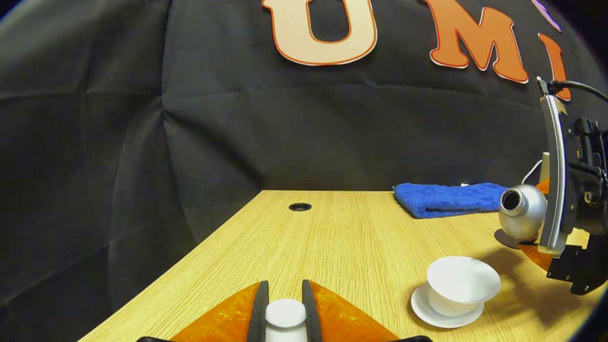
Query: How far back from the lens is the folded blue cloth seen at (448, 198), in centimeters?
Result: 46.9 cm.
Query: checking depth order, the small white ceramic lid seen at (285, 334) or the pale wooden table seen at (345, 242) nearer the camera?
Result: The small white ceramic lid.
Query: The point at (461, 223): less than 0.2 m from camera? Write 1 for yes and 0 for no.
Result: 0
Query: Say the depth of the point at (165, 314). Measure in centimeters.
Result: 17.8 cm.
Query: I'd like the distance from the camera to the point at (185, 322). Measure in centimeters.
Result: 17.3 cm.
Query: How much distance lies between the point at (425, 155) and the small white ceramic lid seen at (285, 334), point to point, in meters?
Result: 0.627 m.
